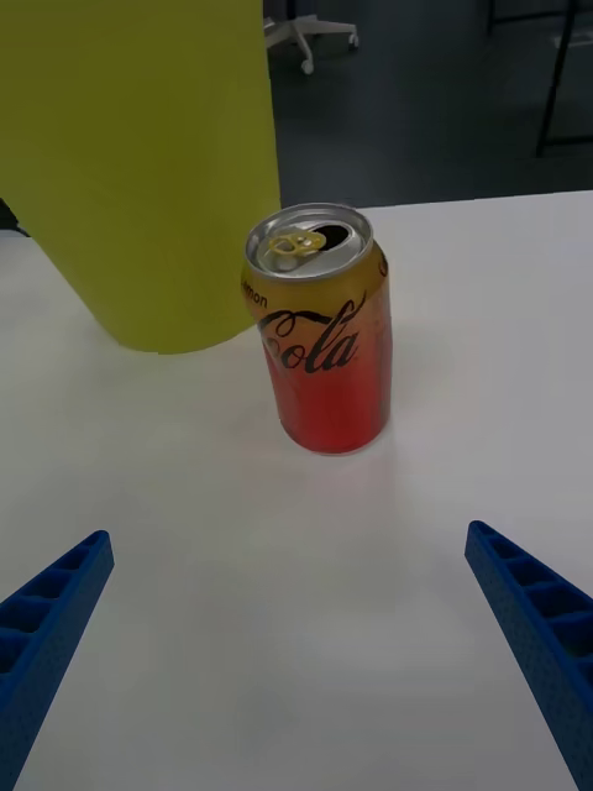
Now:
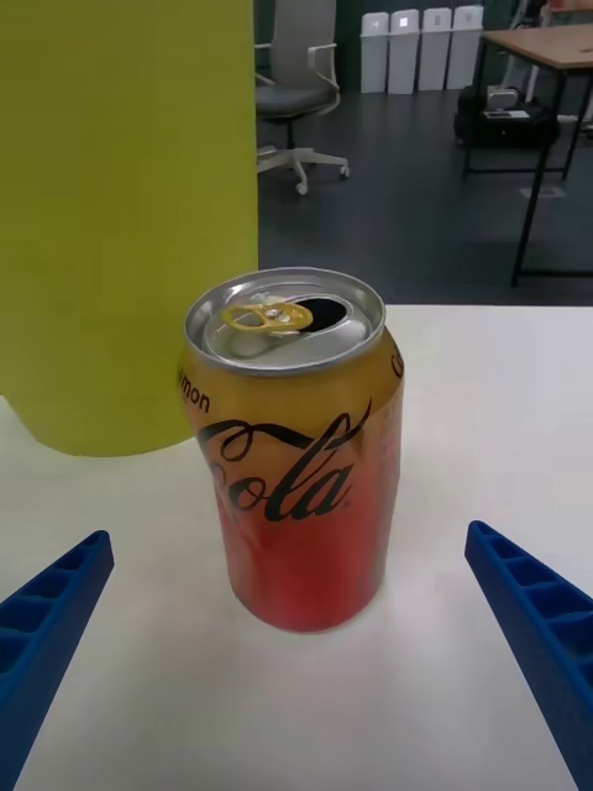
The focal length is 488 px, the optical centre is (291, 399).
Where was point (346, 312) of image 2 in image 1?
[348, 233]
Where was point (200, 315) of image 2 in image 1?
[252, 244]
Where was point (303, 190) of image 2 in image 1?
[309, 70]
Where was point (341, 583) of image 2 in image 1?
[358, 416]
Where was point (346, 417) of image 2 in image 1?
[351, 302]
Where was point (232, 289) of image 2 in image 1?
[270, 224]
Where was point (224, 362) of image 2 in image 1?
[273, 275]
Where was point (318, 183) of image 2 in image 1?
[324, 58]
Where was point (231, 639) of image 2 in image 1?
[287, 463]
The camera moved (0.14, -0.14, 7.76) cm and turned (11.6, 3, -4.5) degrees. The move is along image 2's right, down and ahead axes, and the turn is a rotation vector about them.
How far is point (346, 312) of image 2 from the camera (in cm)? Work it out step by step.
Match in image 1: (348, 233)
Lens distortion: small
Without the rotation = (348, 233) rotated by (-11.6, -3, 4.5) degrees = (329, 342)
Disparity in y = 342 − 312 = 30 px
Pixels from centre = 342 − 399 = -57 px
Depth = (focal length × move down − pixels from centre × move ahead) ÷ disparity = (488 × (-0.14) − (-57) × 7.76) ÷ 30 = (-68.32 − (-442.32)) ÷ 30 = 374 ÷ 30 = 12.5 cm
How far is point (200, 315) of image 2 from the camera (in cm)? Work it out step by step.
Match in image 1: (252, 244)
Lens distortion: small
Without the rotation = (252, 244) rotated by (-11.6, -3, 4.5) degrees = (236, 344)
Disparity in x = 236 − 200 = 36 px
Pixels from centre = 236 − 291 = -55 px
Depth = (focal length × move right − pixels from centre × move ahead) ÷ disparity = (488 × 0.14 − (-55) × 7.76) ÷ 36 = (68.32 − (-426.8)) ÷ 36 = 495.12 ÷ 36 = 13.8 cm
